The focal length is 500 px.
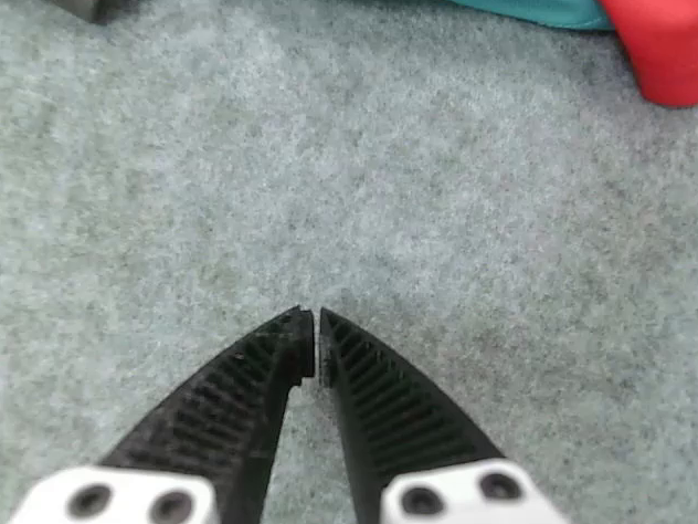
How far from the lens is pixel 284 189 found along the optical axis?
0.138 meters

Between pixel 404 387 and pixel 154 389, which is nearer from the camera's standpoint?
pixel 404 387

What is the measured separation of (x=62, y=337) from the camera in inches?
5.17

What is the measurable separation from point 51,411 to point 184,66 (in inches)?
3.86

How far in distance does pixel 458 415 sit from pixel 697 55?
0.112m

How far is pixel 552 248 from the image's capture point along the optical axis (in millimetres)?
144

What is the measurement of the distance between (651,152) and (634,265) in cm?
3.4

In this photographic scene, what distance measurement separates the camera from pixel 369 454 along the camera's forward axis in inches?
3.37

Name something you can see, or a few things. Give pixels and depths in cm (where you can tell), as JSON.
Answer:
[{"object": "teal shirt", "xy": [538, 7]}, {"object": "red shirt", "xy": [659, 46], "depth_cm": 12.8}]

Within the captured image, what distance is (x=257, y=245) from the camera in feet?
0.450

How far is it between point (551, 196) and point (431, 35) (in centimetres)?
5.7

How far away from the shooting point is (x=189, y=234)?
0.136 m

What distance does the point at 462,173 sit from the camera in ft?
0.468

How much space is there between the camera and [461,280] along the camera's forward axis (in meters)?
0.141

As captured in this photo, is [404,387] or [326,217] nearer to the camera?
[404,387]

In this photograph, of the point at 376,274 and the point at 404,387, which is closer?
the point at 404,387

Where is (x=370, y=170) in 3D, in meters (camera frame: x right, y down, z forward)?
(0.006, -0.026, 0.140)

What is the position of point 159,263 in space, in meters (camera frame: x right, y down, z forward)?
(-0.051, 0.000, 0.135)
